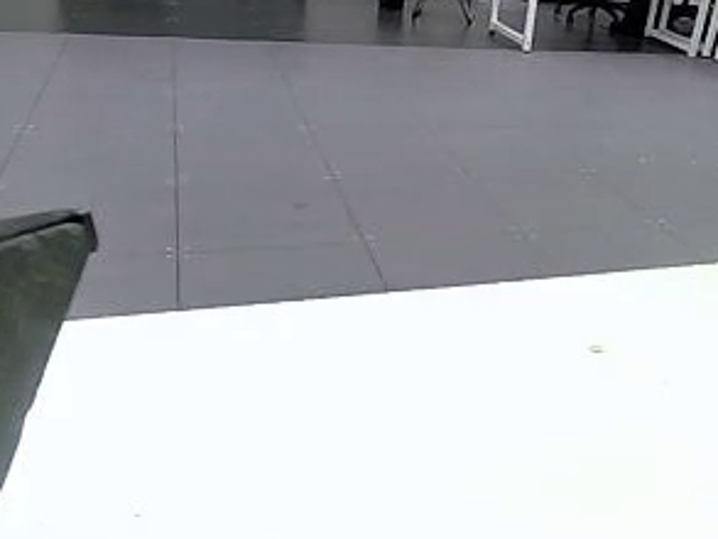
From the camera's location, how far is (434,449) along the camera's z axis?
35.9 centimetres

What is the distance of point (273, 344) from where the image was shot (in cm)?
42.2

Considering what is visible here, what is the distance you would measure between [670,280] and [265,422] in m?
0.299

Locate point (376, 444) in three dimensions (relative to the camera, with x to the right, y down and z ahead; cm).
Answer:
(0.9, 8.1, 36.1)

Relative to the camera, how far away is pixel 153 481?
0.339 meters

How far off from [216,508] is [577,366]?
0.204 m

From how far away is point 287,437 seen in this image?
36.3 centimetres

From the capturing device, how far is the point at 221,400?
382 millimetres

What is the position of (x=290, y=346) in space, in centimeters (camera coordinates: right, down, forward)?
(-3.6, 4.1, 42.0)

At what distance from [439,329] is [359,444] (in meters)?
0.102

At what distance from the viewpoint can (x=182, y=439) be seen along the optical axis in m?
0.359

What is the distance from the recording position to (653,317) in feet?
1.512

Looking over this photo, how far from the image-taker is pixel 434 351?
421 mm

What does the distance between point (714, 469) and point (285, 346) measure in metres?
0.227

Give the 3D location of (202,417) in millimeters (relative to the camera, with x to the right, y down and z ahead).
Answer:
(-72, 68, 372)

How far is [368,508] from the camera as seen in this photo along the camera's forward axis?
1.079 feet
